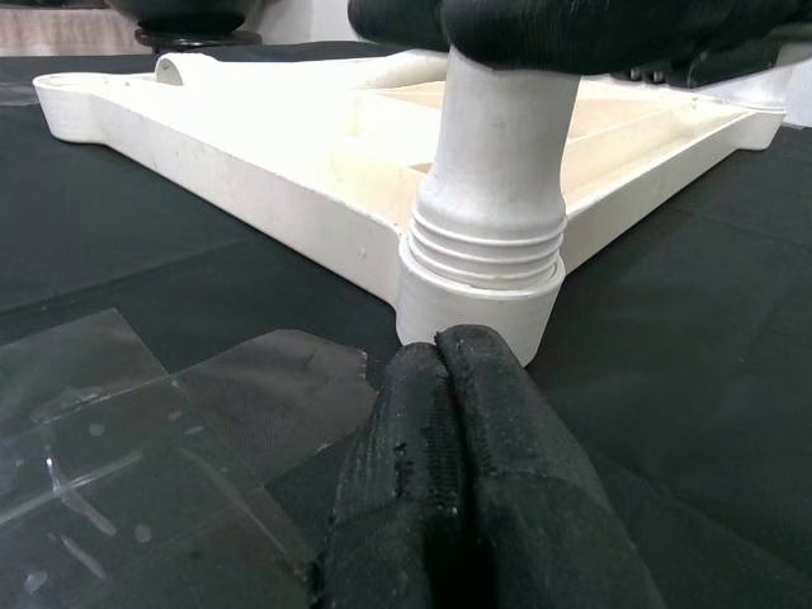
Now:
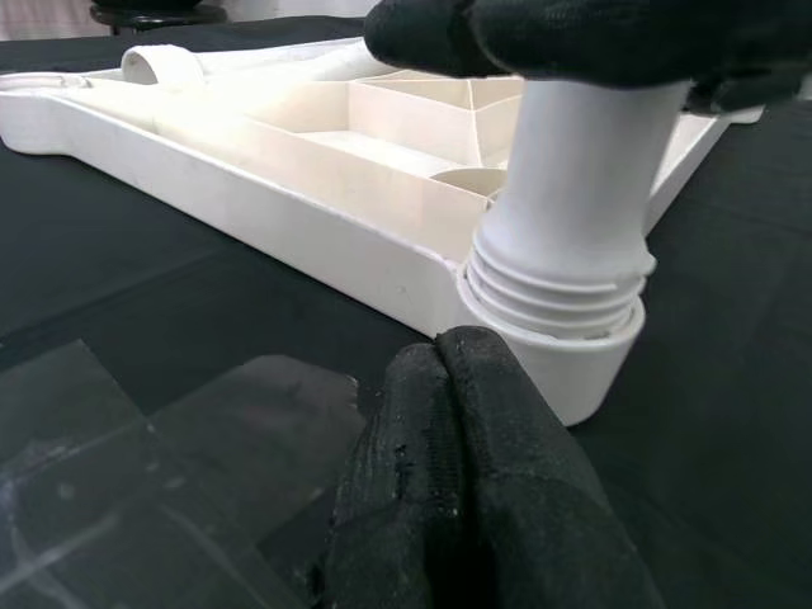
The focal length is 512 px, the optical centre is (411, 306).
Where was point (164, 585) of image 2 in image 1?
[180, 512]
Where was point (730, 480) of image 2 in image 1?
[717, 460]
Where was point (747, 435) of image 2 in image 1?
[738, 423]
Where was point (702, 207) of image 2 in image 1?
[709, 224]
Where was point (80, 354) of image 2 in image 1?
[113, 319]
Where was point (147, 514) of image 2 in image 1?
[168, 454]
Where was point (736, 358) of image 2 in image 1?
[732, 356]
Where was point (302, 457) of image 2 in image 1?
[312, 415]
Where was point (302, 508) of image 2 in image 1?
[309, 457]
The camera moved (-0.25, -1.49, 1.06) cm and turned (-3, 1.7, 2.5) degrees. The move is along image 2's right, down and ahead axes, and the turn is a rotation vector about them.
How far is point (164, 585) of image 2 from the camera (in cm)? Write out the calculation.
Same point in image 1: (180, 512)
Lens distortion: small
Without the rotation = (180, 512) rotated by (3, -1.7, -2.5) degrees = (175, 494)
Shift in y = 494 − 585 = -91 px
Pixels from centre = 494 − 306 = 188 px
Depth = (focal length × move down − pixels from centre × move ahead) ÷ shift = (512 × (-1.49) − 188 × 1.06) ÷ (-91) = (-762.88 − 199.28) ÷ (-91) = -962.16 ÷ (-91) = 10.6 cm
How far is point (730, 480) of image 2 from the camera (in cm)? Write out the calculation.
Same point in image 1: (717, 460)
Lens distortion: small
Without the rotation = (717, 460) rotated by (3, -1.7, -2.5) degrees = (698, 416)
Shift in y = 416 − 480 = -64 px
Pixels from centre = 416 − 306 = 110 px
Depth = (focal length × move down − pixels from centre × move ahead) ÷ shift = (512 × (-1.49) − 110 × 1.06) ÷ (-64) = (-762.88 − 116.6) ÷ (-64) = -879.48 ÷ (-64) = 13.7 cm
